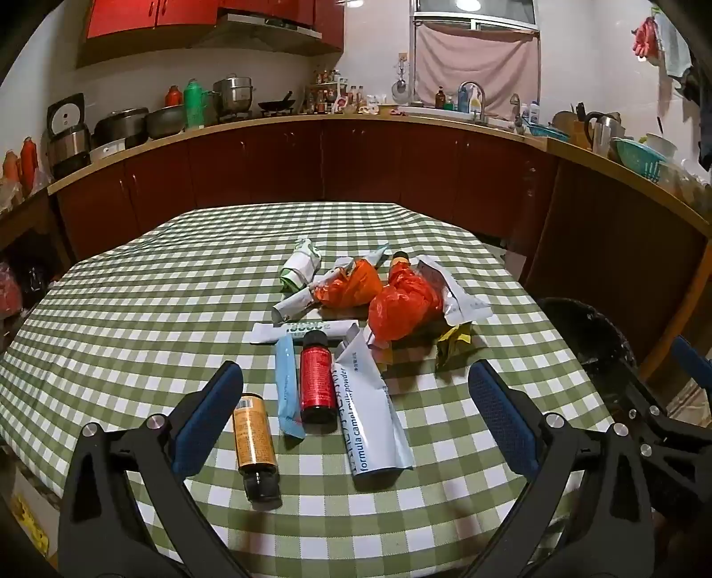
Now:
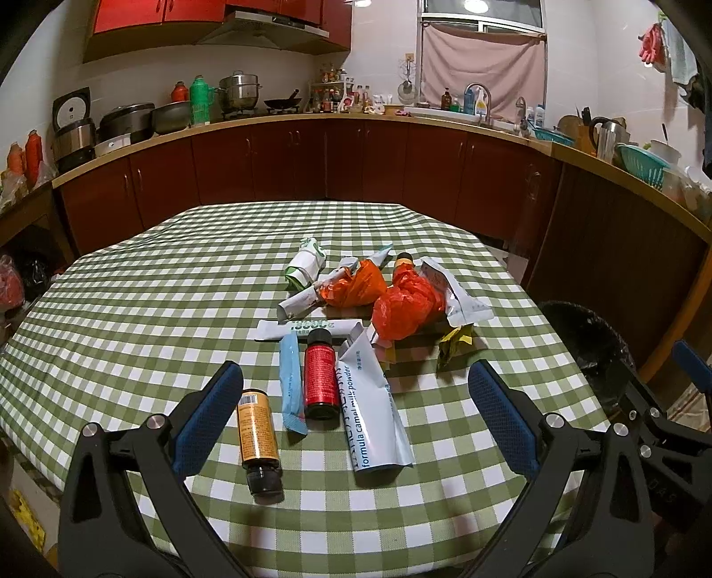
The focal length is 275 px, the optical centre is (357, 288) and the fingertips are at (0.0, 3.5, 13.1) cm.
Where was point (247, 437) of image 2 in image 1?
[243, 442]
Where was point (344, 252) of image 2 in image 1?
[339, 253]
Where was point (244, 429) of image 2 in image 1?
[240, 434]
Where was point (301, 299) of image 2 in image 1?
[296, 301]
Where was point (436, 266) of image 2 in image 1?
[433, 264]
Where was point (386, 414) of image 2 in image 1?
[384, 416]
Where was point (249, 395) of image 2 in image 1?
[245, 400]
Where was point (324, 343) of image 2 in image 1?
[320, 345]
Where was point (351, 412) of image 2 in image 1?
[348, 415]
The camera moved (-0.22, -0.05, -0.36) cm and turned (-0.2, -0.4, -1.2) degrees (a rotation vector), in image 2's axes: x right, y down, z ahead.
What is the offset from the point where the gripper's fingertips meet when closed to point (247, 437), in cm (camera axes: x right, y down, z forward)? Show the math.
Match in image 1: (243, 442)
Lens distortion: too large to triangulate
Depth by eye ≈ 14.0 cm
Right of the camera ≈ -6.7 cm
Down from the camera ≈ 9.1 cm
From the fingertips = (right, down, depth) - fingertips = (-6.7, 9.1, 14.0) - (0.0, 3.5, 13.1) = (-6.7, 5.6, 0.9) cm
Between the fingers? no
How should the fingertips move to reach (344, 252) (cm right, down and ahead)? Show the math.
Match in image 1: (339, 253)
Lens distortion: small
Corrected for the turn = (339, 253) rotated by (0.2, 0.4, 1.2) degrees = (342, 252)
Parallax in x = 342 - 344 = -2 px, too small to triangulate
Depth by eye ≈ 35.1 cm
Right of the camera = (x - centre x) * depth / focal length = (344 - 357) * 35.1 / 275 = -1.7 cm
Down from the camera = (y - centre y) * depth / focal length = (252 - 288) * 35.1 / 275 = -4.6 cm
From the fingertips = (right, down, depth) - fingertips = (-1.7, -4.6, 35.1) - (0.0, 3.5, 13.1) = (-1.7, -8.1, 22.0) cm
Between the fingers? no
